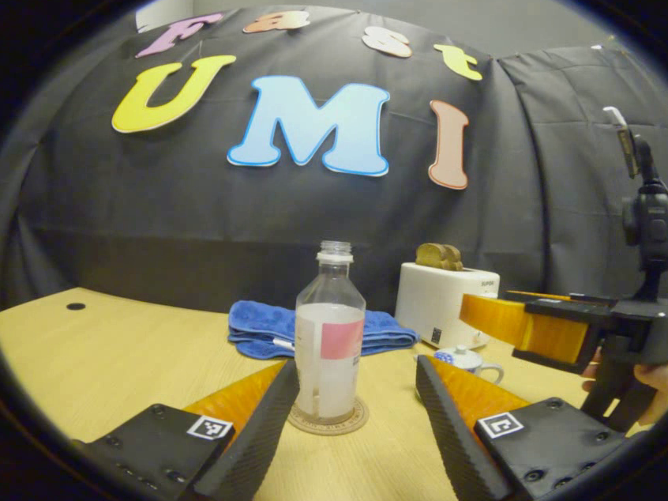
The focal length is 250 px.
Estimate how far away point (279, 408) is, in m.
0.100
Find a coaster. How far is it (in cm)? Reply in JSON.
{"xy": [329, 421], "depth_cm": 20.6}
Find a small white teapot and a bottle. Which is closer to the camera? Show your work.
Small white teapot: pixel (471, 360), depth: about 24.3 cm
Bottle: pixel (329, 343), depth: about 19.2 cm
Compare the depths: 19.2 < 24.3
Answer: bottle
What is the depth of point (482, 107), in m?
0.681
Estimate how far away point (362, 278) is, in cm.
59.4
